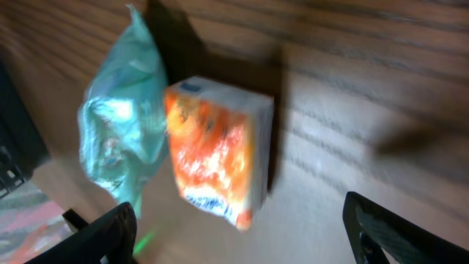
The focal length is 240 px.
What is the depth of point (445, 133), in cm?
8.5
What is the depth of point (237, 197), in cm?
11.7
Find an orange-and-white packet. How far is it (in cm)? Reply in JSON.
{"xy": [218, 114], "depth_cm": 10.3}
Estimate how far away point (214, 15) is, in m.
0.113
